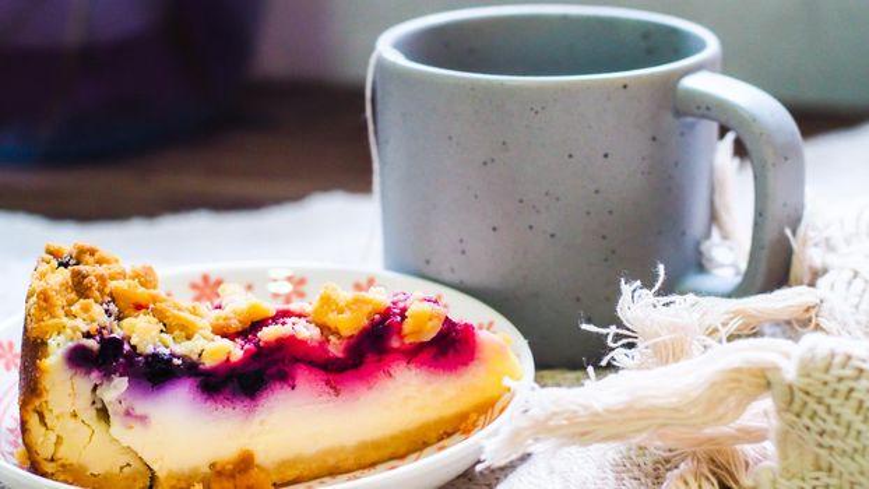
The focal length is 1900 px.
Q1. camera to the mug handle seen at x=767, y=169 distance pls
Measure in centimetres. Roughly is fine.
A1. About 49 centimetres.

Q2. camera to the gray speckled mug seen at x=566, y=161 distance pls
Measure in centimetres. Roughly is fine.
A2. About 49 centimetres.

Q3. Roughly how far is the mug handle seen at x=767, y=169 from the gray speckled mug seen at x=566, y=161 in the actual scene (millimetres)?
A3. Approximately 52 millimetres.

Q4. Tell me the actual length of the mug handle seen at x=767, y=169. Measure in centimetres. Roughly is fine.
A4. Probably 5 centimetres.

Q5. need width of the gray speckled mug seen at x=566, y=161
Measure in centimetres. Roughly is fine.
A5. 9 centimetres wide.

